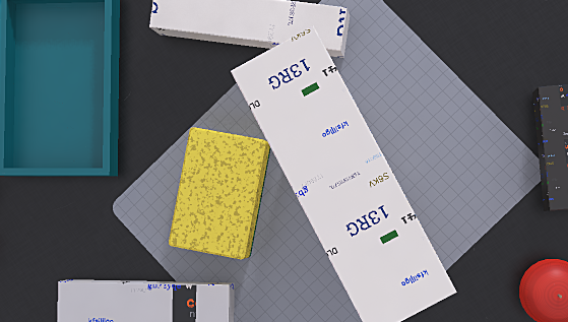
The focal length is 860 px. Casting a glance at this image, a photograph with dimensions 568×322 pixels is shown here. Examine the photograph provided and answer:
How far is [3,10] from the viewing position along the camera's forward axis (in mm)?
872

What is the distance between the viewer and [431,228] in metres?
0.819

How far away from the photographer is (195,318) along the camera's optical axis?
2.698ft

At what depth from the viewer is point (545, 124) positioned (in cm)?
77.1

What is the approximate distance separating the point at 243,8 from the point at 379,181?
348 mm

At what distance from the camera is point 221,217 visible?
2.675 feet

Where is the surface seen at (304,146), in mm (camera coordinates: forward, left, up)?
(534, -13, 9)

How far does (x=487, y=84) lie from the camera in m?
0.819

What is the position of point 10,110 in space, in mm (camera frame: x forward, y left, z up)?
(878, 271, 50)

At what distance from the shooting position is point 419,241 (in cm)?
52.0

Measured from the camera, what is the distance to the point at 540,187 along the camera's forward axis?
31.73 inches

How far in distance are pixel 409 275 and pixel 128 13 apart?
18.83 inches
